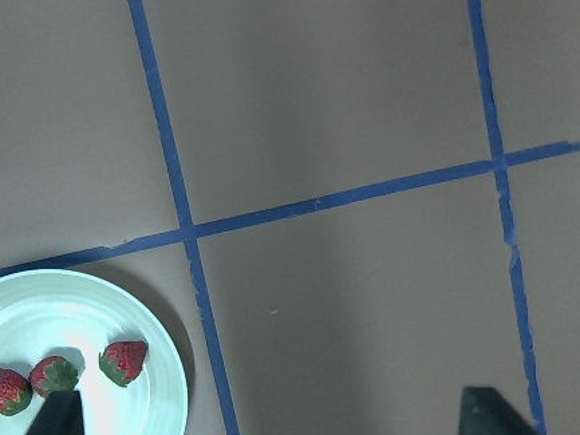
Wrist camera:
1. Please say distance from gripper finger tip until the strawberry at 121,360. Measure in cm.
Approximately 30.4cm
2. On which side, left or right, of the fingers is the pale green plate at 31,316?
Left
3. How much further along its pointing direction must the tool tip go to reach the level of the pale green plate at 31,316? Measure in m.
Approximately 0.295m
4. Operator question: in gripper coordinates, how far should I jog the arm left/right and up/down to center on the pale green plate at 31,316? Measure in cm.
16.2cm to the left, 7.0cm down
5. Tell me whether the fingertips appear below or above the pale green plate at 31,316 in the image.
Below
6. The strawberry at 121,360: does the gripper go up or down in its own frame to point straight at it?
Down
